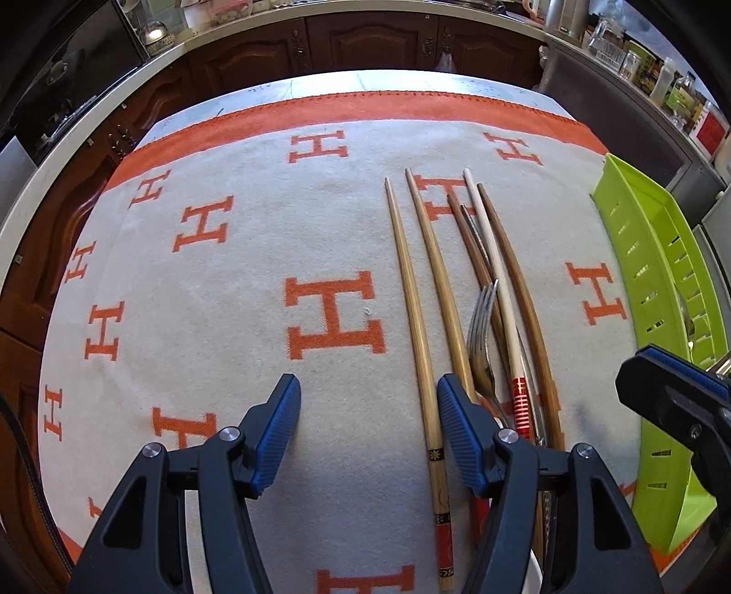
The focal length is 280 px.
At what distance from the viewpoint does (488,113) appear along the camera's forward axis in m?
0.226

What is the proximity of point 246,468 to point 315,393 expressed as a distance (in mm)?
58

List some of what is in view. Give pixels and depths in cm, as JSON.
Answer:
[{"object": "steel fork", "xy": [484, 338], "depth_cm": 12.4}, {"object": "cream blanket", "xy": [256, 293], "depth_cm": 14.5}]

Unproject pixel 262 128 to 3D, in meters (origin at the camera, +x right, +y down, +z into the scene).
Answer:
(-0.098, -0.175, 0.218)

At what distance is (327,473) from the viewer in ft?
0.356

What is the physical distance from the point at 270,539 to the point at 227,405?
0.070m

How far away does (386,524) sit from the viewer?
98 mm

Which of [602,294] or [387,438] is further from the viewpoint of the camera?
[602,294]

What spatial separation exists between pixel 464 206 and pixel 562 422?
141 millimetres

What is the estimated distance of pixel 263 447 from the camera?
0.241 ft

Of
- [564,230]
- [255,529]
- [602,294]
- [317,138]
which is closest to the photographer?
[255,529]

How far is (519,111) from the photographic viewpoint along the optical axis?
23.6cm

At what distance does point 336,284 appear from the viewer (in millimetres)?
145

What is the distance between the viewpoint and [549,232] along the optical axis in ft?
0.519

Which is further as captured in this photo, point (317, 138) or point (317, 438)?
point (317, 138)

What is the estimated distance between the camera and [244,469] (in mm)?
67

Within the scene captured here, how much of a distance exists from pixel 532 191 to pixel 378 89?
214 mm

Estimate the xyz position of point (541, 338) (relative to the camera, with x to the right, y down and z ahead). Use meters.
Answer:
(0.092, 0.015, 0.125)
